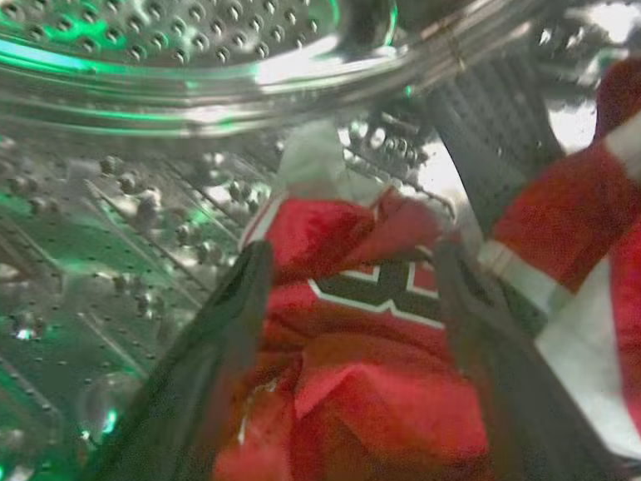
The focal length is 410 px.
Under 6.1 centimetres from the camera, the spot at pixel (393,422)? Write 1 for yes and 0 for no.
0
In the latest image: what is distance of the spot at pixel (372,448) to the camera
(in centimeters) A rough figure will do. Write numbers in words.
fourteen centimetres
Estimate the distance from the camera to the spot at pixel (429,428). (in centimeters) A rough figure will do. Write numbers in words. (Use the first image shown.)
fourteen centimetres
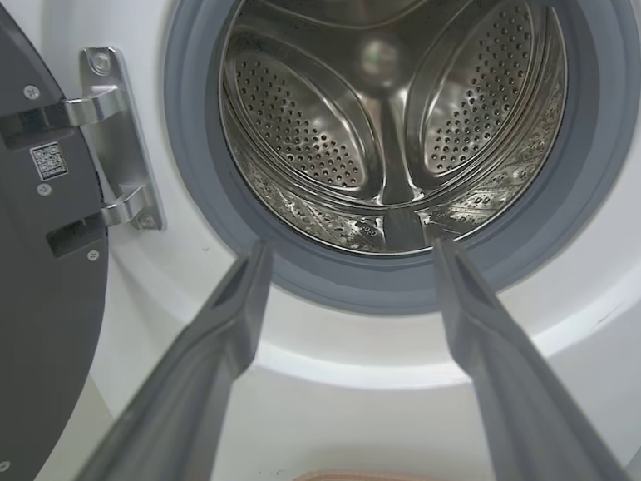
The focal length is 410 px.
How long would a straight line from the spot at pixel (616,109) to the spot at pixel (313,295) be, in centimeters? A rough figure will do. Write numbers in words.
twenty-eight centimetres
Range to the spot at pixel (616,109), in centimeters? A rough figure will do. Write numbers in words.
twenty-six centimetres
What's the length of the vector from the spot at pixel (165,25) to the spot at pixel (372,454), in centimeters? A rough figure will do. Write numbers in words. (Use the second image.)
forty-eight centimetres
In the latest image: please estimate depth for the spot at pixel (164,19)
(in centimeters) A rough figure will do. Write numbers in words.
twenty-seven centimetres
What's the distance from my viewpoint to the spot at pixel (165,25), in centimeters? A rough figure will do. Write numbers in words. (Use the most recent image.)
twenty-seven centimetres
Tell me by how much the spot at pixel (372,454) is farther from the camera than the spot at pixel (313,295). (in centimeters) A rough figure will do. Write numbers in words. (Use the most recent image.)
ten centimetres
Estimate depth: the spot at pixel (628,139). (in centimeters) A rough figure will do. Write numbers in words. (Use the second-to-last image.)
fifteen centimetres
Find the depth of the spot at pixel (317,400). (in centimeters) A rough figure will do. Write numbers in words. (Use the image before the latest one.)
fourteen centimetres
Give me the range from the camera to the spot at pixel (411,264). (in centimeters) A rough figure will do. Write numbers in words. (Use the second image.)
forty-two centimetres
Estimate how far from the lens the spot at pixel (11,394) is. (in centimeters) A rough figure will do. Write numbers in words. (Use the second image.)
twenty-eight centimetres
